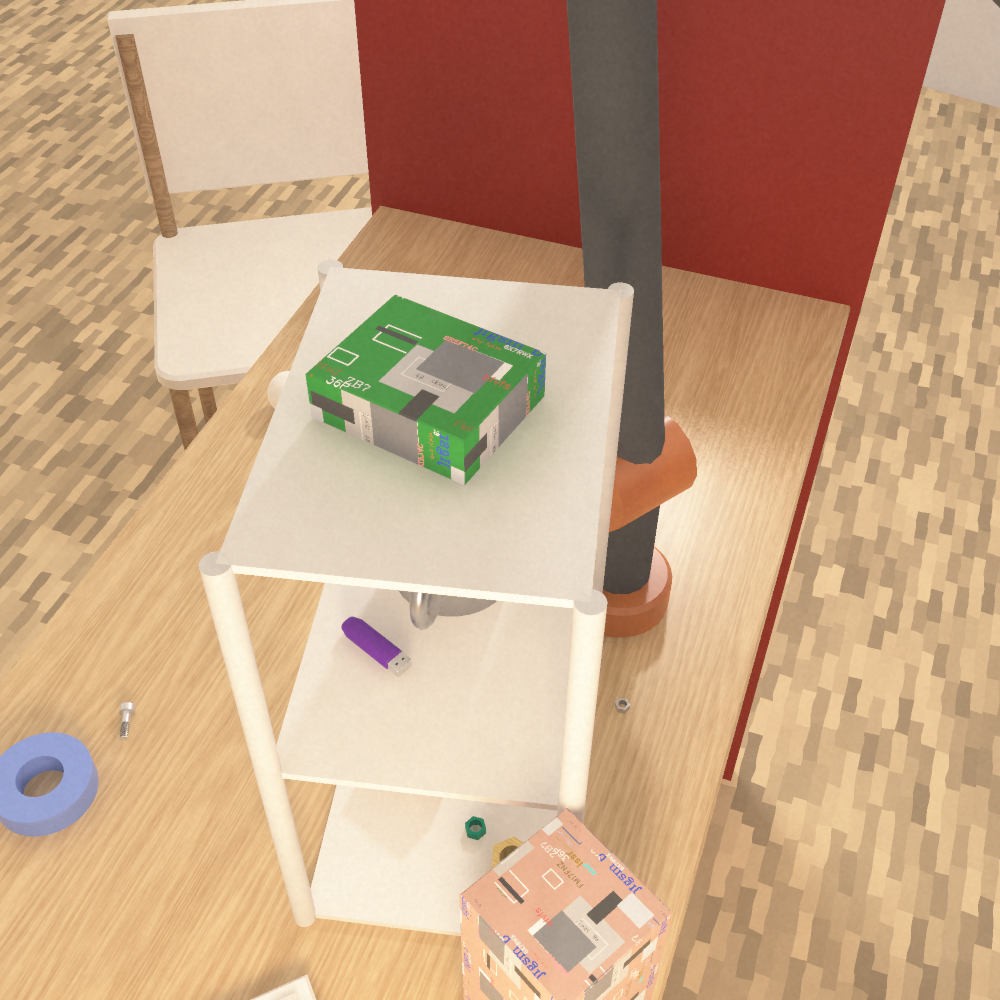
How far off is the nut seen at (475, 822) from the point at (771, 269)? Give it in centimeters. roughly 68.0cm
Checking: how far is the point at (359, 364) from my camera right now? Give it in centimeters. Maybe 56.7cm.
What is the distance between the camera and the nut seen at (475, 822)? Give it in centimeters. About 80.5cm.
